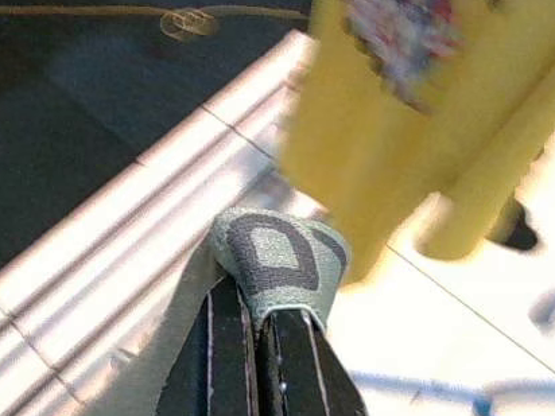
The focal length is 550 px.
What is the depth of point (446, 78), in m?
0.48
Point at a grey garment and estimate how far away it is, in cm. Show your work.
Location: (288, 260)
Edges: (226, 269), (345, 269)
Size in the image = 345 - 226 = 119 px
Real size ≈ 2.2 cm
Distance = focal length · real size / size in the image = 550 · 2.2 / 119 = 10.2 cm
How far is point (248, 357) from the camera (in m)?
0.08
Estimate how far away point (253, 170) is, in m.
1.05
